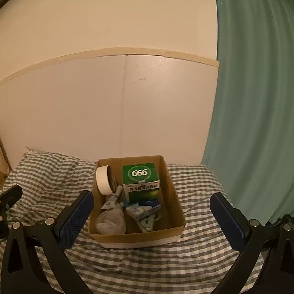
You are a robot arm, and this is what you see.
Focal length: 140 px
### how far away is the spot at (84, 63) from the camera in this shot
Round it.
40 centimeters

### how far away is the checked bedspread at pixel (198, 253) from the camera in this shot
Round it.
23 centimeters

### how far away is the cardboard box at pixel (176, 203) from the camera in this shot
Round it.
27 centimeters

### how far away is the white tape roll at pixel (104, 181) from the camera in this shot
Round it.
31 centimeters

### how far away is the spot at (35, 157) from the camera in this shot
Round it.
46 centimeters

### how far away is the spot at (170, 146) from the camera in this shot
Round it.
52 centimeters

